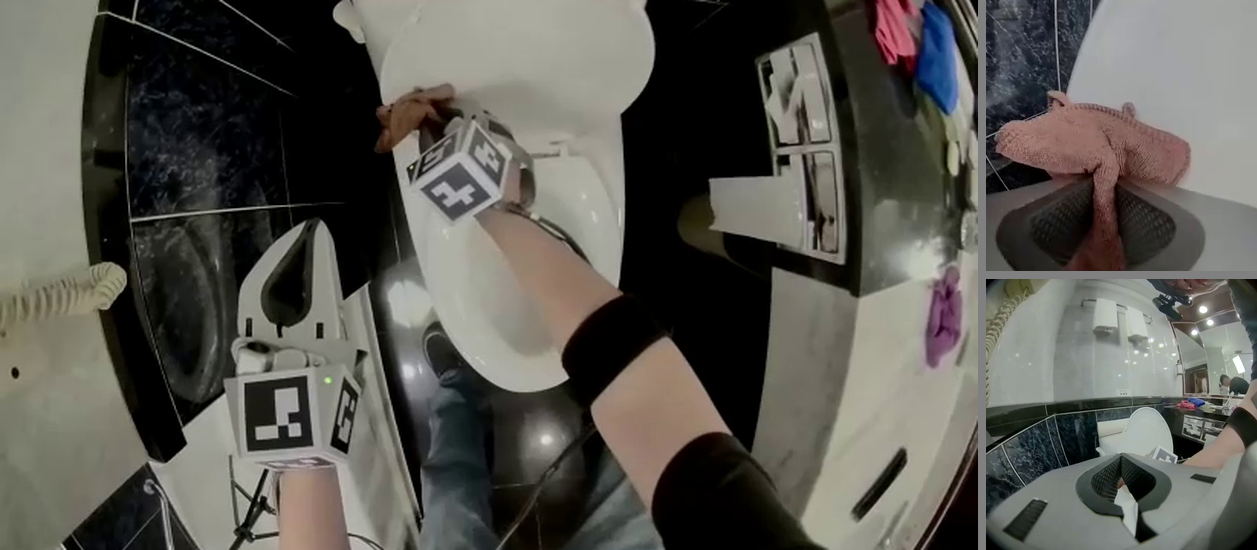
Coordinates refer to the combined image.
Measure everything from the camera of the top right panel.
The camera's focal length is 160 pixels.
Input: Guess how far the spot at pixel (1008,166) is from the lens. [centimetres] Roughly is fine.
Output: 39 cm
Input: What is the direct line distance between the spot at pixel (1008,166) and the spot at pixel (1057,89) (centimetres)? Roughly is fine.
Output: 25 cm
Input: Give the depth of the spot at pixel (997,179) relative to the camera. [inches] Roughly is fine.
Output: 15 in
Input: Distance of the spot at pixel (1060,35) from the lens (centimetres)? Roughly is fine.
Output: 29 cm
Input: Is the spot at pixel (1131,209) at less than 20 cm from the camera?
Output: yes
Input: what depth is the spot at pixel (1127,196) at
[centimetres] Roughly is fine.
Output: 10 cm
